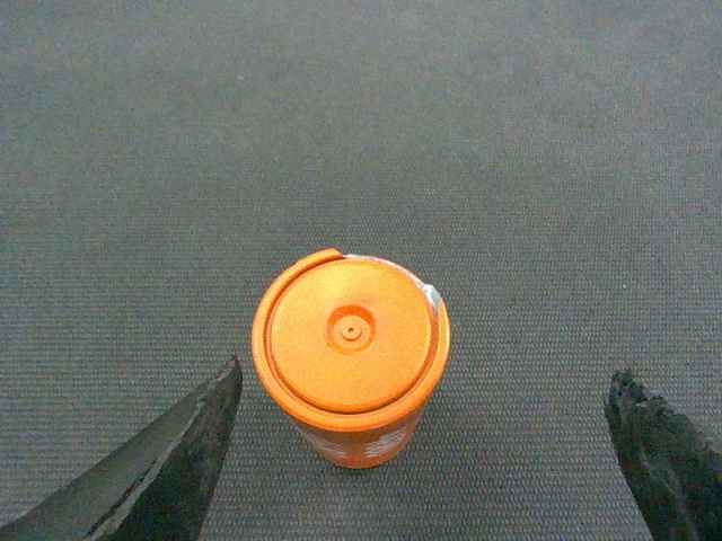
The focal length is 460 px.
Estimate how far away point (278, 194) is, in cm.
23.1
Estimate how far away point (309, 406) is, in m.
0.096
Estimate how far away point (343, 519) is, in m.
0.157
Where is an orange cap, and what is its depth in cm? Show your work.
Location: (350, 354)
Edge pixels: (258, 308), (430, 396)
Apparent size = √((430 − 258)² + (396 − 308)²) = 193 px
Actual size ≈ 4.3 cm
Distance = focal length × actual size / apparent size = 460 × 4.3 / 193 = 10.2 cm
